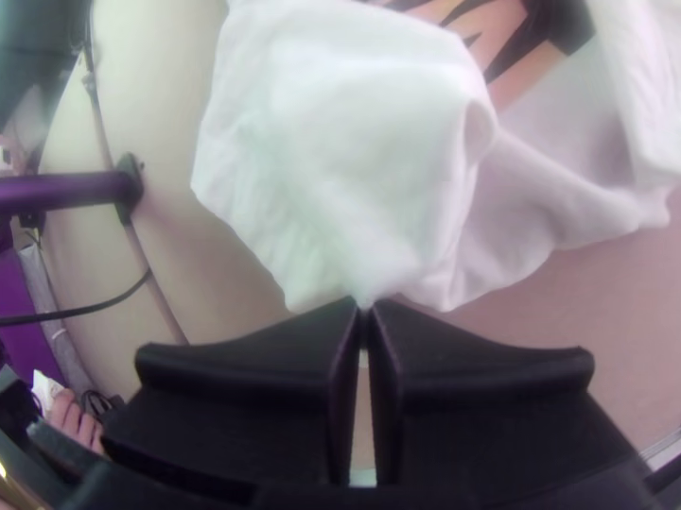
### Let me know the depth of the spot at (156, 170).
A. 2.5 in
B. 4.7 in
C. 1.4 in
D. 8.6 in
D

### Let me know the depth of the spot at (500, 155).
A. 6.3 in
B. 4.5 in
C. 9.0 in
B

### Let me know the depth of the spot at (183, 201).
A. 15.9 in
B. 30.6 in
C. 8.3 in
D. 4.3 in
C

### Let me know the depth of the spot at (539, 116).
A. 4.7 in
B. 2.5 in
C. 1.3 in
A

